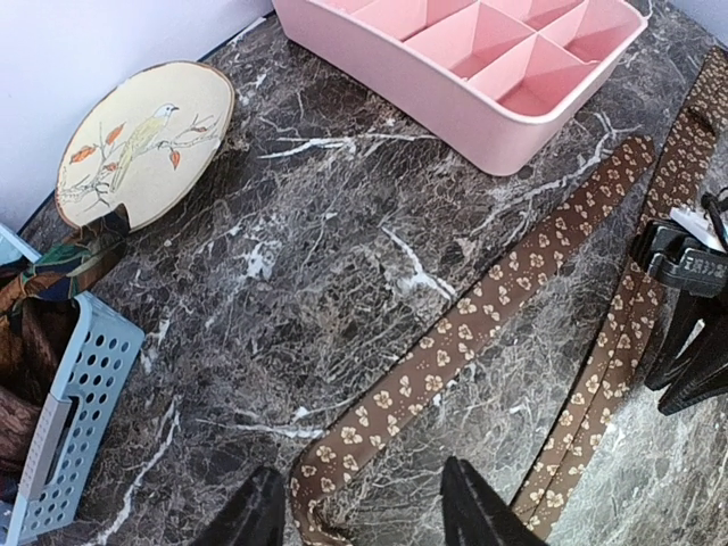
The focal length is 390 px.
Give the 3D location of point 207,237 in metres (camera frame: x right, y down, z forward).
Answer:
(-0.116, -0.030, 0.293)

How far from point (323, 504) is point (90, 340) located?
0.18m

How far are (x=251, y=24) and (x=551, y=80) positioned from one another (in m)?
0.34

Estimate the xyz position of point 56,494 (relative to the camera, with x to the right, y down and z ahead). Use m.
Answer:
(-0.221, 0.163, 0.198)

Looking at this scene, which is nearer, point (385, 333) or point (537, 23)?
point (385, 333)

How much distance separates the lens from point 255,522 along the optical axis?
0.220 ft

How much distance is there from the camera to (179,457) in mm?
241

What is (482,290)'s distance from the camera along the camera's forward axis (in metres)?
0.26

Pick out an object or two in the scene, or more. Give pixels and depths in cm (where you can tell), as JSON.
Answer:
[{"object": "blue basket", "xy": [80, 398], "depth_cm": 20.9}, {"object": "broader band", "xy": [478, 319]}]

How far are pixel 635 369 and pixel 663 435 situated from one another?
0.06m

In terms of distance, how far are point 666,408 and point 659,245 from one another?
0.401 ft

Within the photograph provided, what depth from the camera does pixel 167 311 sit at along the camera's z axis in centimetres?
27.7

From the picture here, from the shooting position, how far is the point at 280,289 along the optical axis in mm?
274

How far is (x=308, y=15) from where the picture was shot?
11.13 inches

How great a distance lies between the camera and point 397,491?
0.22 m

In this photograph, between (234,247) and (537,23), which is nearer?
(234,247)

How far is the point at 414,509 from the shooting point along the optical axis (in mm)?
218

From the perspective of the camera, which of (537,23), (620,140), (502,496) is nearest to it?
(502,496)
